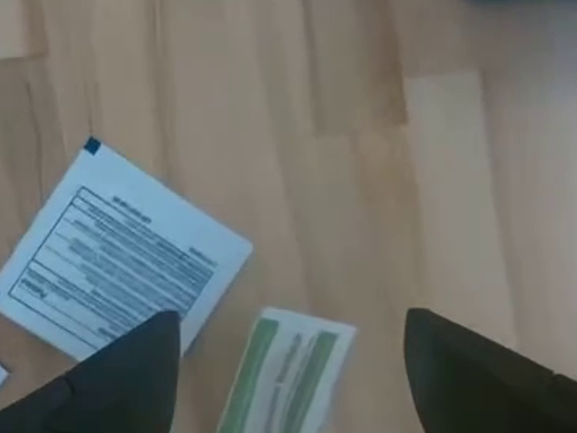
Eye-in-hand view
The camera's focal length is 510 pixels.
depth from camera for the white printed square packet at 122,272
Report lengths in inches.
5.2 in
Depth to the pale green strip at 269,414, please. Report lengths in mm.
137 mm
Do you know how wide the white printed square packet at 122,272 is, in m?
0.051 m
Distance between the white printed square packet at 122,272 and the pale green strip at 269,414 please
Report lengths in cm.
5.4 cm
